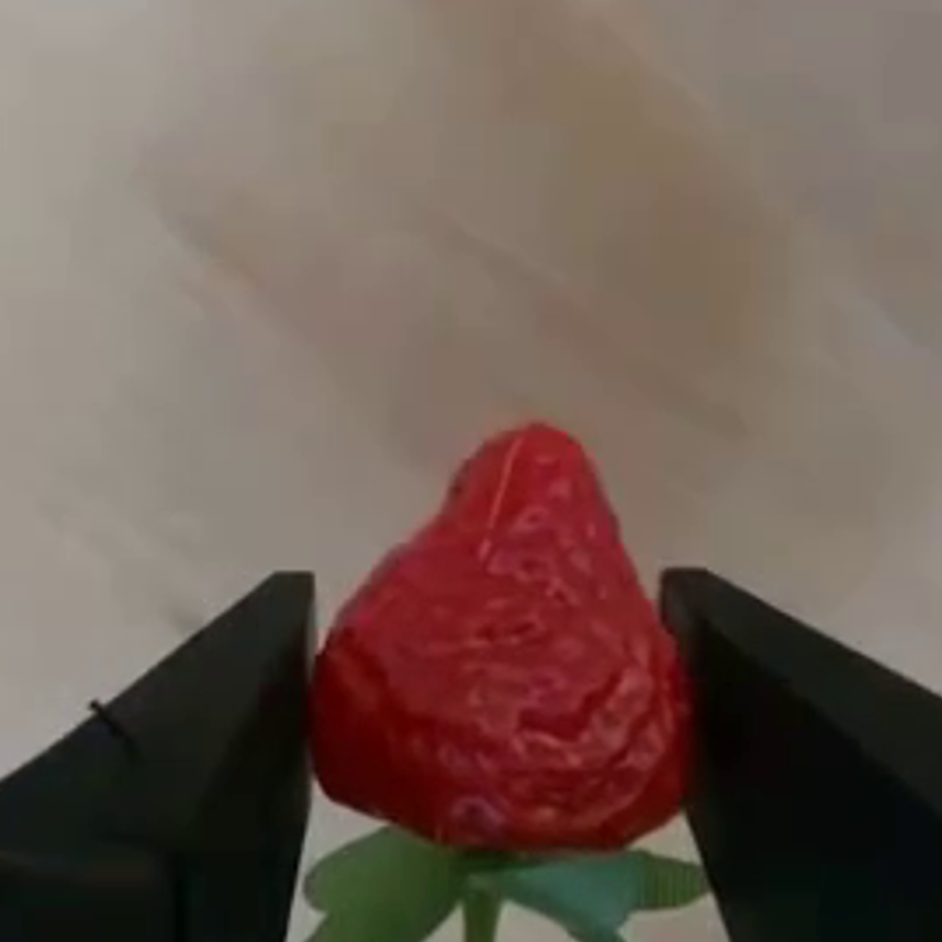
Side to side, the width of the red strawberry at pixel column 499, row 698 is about 2.6 centimeters.
